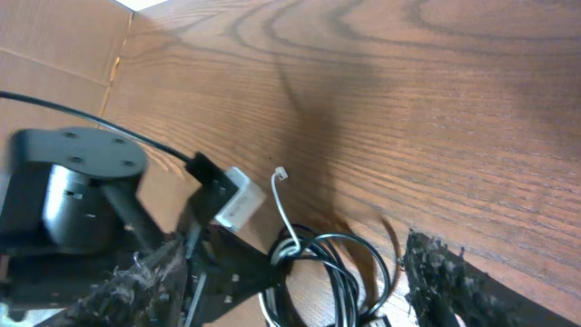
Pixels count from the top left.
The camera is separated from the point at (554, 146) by 19 centimetres.
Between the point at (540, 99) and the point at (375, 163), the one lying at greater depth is the point at (375, 163).
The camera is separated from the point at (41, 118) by 73 centimetres.
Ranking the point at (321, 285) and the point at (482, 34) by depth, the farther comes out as the point at (321, 285).
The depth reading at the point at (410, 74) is 26 centimetres.
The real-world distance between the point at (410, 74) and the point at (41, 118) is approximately 86 centimetres.
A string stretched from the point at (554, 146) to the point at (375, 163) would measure 12 centimetres.
